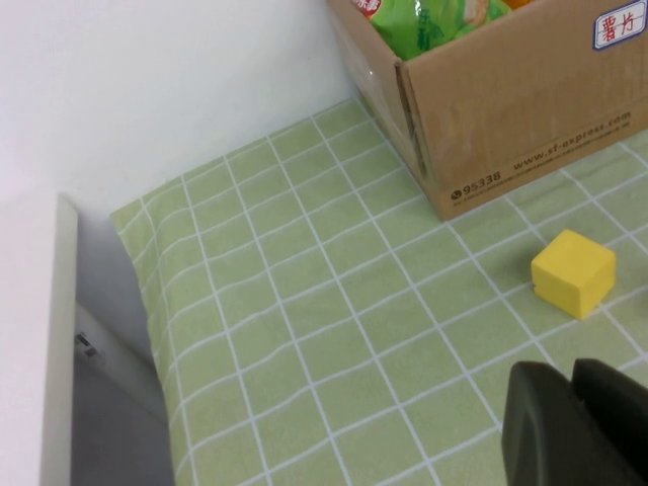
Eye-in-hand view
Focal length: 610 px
The spot at pixel <365, 428> and the yellow cube at <573, 272> sit about 16.5 cm from each other.
When the spot at pixel <376, 233> and the yellow cube at <573, 272> are compared by distance to the camera, the closer is the yellow cube at <573, 272>.
The z-distance from the camera to the spot at pixel <365, 428> is 39.9 cm.
The vector from the spot at pixel <366, 227> to the spot at pixel <98, 410> has a length of 53.7 cm.
The spot at pixel <366, 227> lies at roughly 51.3 cm from the camera.
The z-distance from the camera to the spot at pixel <98, 410> is 84.9 cm.
The camera depth at the spot at pixel <588, 72> is 41.7 cm.
From where the picture was taken, the spot at pixel <32, 216> is about 61.4 cm away.
